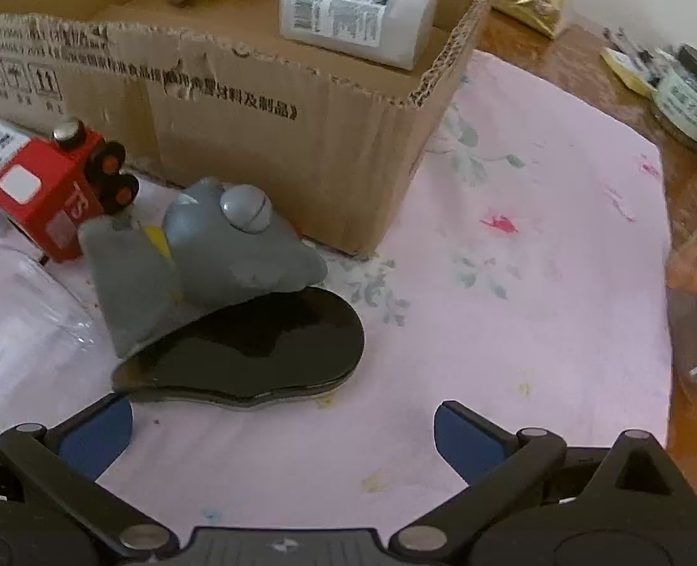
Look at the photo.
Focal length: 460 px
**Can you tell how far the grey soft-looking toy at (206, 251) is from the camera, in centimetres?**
Somewhere near 13.6cm.

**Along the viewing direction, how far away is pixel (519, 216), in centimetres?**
Its depth is about 22.6cm.

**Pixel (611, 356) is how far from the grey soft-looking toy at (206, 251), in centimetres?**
About 17.7cm apart.

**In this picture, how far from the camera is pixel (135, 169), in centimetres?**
I'd estimate 19.6cm.

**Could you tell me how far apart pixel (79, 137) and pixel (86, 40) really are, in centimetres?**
Roughly 4.2cm in a straight line.

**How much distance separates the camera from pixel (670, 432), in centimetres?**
It's roughly 17.4cm from the lens.

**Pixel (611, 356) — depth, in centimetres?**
Its depth is about 18.9cm.

